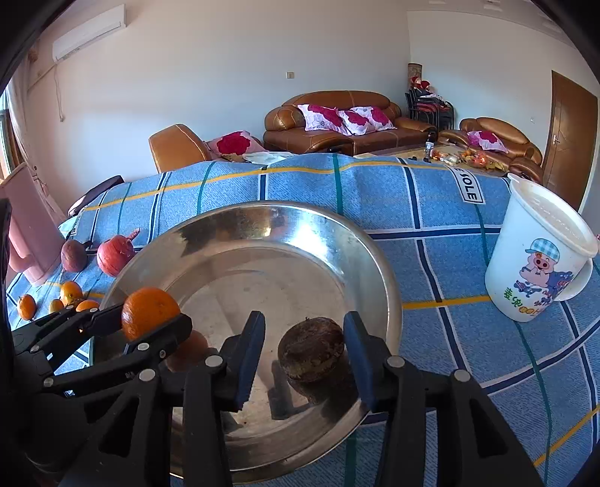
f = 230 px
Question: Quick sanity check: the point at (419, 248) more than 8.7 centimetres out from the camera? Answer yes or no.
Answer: Yes

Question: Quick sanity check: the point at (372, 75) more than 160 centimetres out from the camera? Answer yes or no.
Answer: Yes

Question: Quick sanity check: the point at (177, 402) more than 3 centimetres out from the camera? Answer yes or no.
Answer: Yes

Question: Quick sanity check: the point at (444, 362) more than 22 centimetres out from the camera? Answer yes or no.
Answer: No

